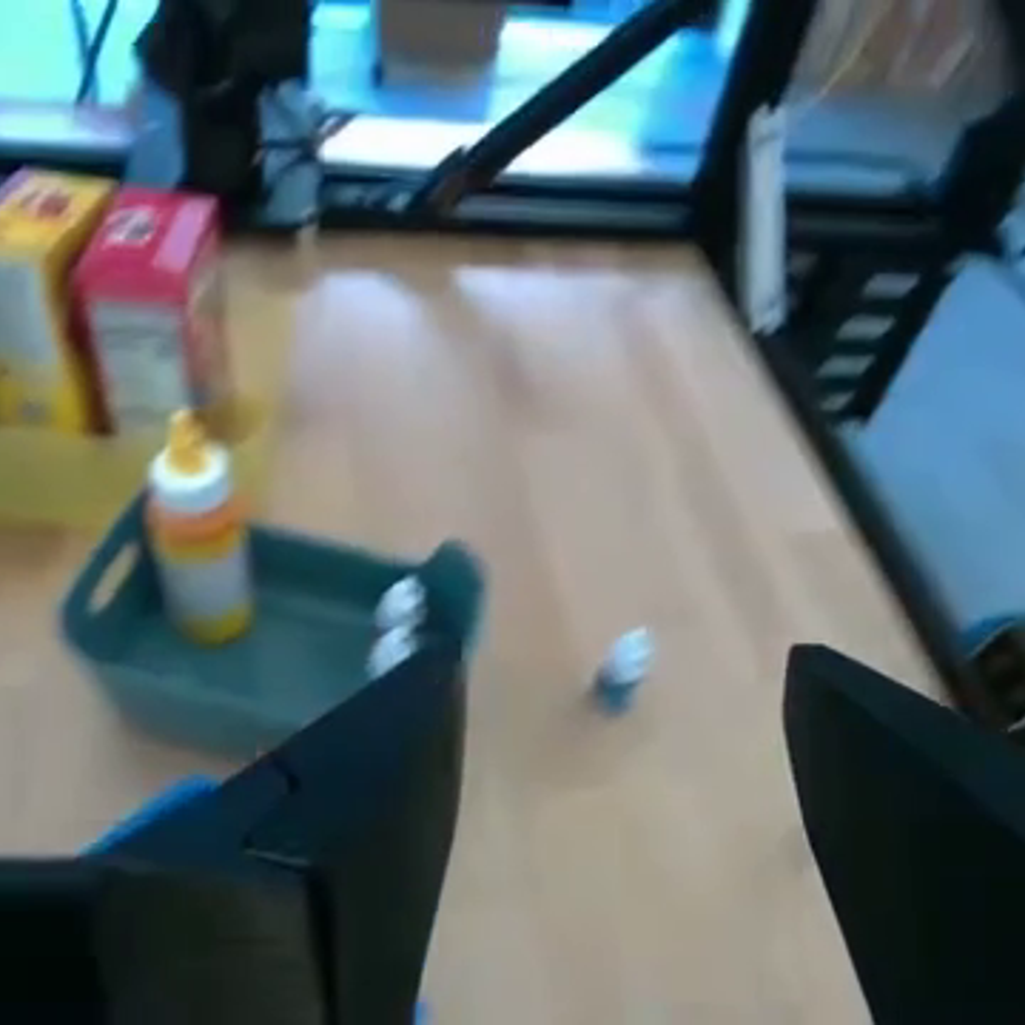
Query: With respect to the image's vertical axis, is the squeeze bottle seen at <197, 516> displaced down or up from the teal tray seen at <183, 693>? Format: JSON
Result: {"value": "up"}
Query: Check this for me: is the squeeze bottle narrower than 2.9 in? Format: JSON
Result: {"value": true}
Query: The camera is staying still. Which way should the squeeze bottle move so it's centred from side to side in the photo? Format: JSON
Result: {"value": "right"}
